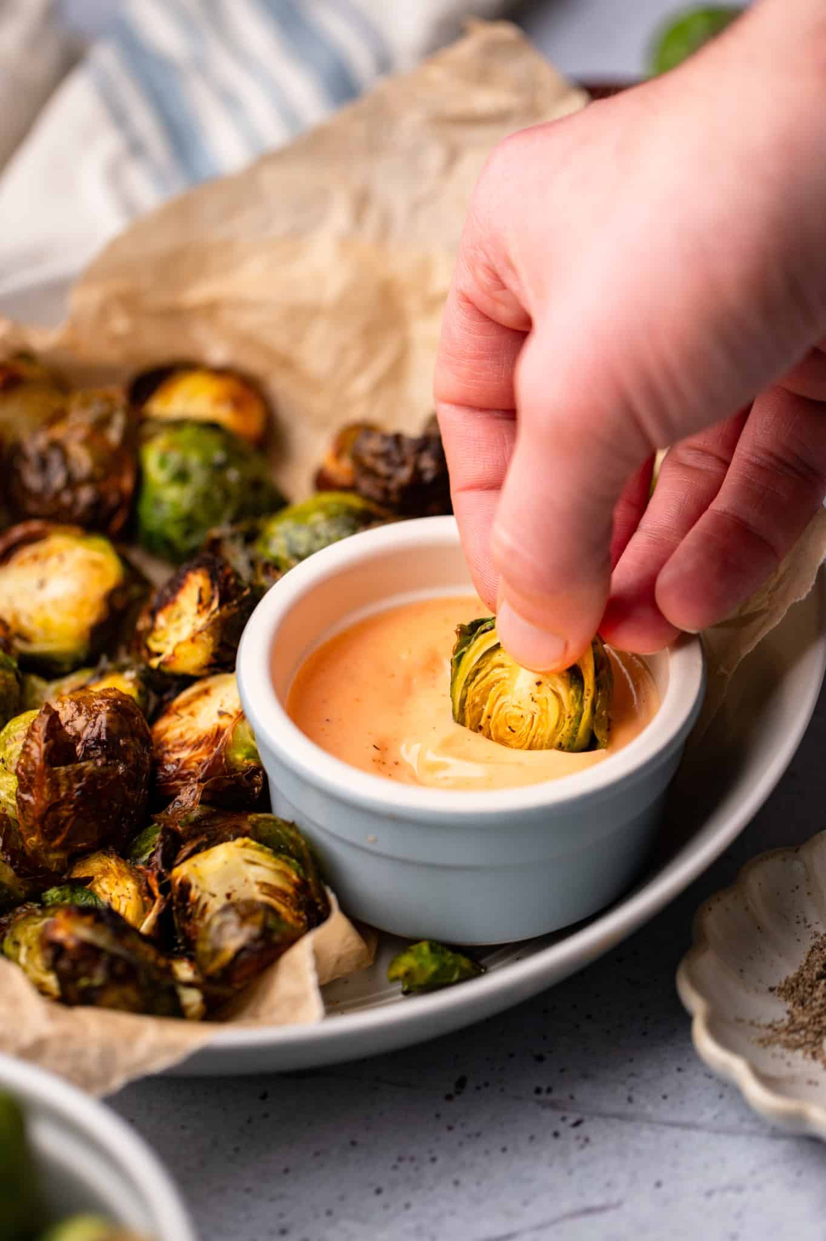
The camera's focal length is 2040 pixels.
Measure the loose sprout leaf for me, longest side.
1.7 cm

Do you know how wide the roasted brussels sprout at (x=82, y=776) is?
2.9 cm

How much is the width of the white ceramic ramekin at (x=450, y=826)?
8.3 cm

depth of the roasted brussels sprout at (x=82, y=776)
38.3 cm

